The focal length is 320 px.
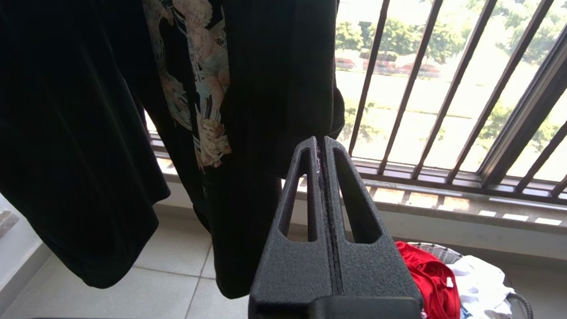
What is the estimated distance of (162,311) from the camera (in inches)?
42.99

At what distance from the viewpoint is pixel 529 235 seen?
1.142 m

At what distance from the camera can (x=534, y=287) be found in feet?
3.931

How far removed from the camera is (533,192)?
1119mm

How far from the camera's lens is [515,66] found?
2.852ft

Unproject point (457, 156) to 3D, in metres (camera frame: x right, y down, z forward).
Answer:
(0.608, -0.011, 1.098)

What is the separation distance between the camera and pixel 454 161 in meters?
1.145

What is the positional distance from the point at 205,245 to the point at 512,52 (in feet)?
3.931

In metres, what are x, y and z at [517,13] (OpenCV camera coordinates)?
(0.595, -0.370, 0.795)

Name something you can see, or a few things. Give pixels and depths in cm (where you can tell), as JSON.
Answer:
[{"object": "garment", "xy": [427, 284], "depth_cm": 76.7}, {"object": "basket", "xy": [530, 314]}]

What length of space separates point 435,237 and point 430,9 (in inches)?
32.80

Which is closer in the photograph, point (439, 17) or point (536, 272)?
point (439, 17)

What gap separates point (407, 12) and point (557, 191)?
2.810ft

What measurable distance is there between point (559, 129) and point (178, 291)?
4.476ft

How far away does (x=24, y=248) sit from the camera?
3.706 feet

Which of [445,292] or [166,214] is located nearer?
[445,292]

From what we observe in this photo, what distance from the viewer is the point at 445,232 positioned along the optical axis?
1.198m
